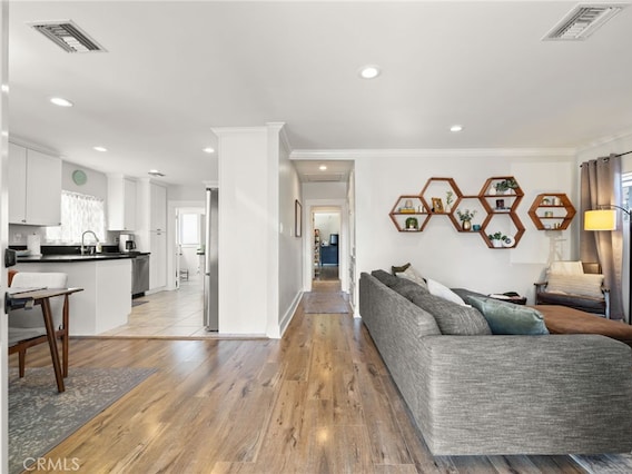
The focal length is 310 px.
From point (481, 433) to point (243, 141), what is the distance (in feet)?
11.3

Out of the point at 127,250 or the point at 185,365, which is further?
the point at 127,250

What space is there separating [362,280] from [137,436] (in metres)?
2.85

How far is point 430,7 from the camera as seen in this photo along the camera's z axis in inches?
67.7

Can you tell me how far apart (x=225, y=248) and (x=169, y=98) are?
1646 mm

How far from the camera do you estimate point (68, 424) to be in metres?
1.91

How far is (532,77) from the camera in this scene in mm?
2440

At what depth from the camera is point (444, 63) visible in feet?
7.44

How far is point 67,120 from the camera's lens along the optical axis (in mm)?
3503

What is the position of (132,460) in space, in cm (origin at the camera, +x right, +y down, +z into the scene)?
(-92, 112, 159)

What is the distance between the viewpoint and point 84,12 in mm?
1821

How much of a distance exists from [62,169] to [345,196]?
206 inches

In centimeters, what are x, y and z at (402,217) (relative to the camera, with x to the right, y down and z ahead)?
(129, -29, 457)

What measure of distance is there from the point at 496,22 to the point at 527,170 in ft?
10.7

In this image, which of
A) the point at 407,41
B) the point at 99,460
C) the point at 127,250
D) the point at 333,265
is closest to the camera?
the point at 99,460

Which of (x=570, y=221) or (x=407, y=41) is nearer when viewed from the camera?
(x=407, y=41)

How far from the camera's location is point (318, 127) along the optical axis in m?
3.60

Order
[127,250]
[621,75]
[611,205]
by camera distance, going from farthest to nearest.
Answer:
[127,250] → [611,205] → [621,75]

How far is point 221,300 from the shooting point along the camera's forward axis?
12.1 feet

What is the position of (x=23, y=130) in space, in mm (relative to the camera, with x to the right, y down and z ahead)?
(-3519, -1284, 3850)

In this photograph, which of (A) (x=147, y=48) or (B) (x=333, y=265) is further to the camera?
(B) (x=333, y=265)

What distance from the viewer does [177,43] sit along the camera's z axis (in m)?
2.08

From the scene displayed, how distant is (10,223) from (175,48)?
13.1ft
